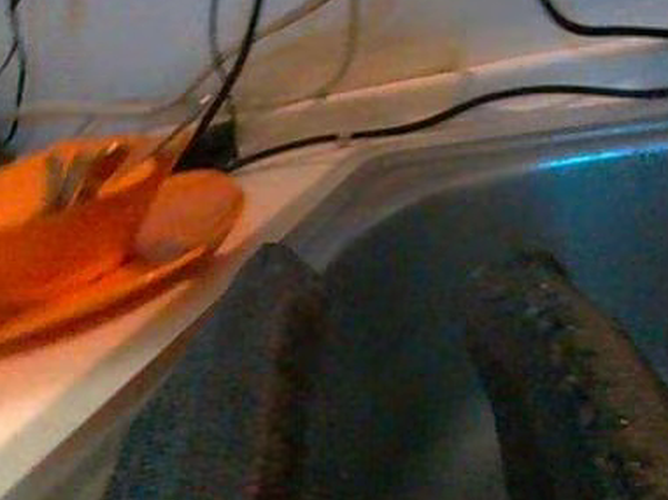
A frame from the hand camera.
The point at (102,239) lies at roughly 36cm from the camera.
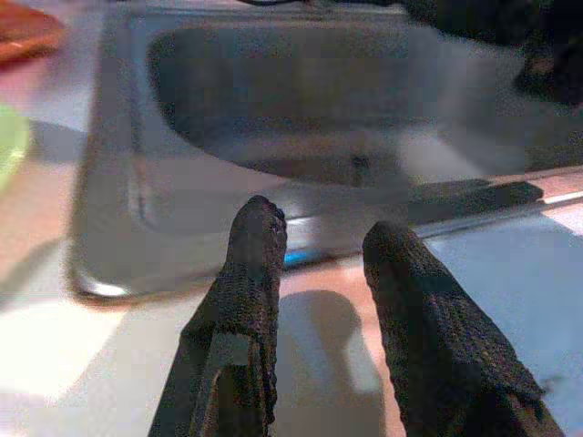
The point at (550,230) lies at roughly 17cm from the camera.
